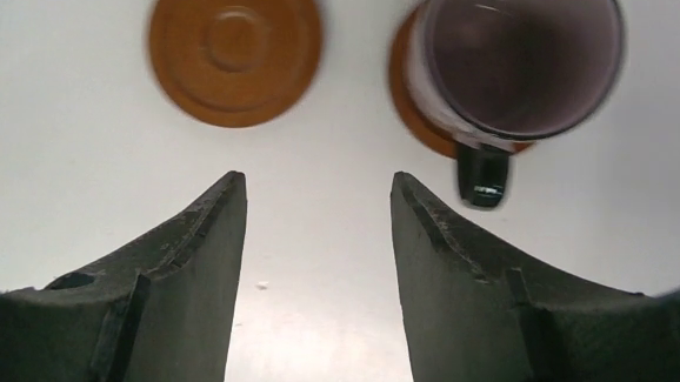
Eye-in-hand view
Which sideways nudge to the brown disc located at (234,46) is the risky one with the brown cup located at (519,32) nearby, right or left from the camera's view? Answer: Right.
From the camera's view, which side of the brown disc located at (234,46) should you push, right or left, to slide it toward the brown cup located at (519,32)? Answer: Left.
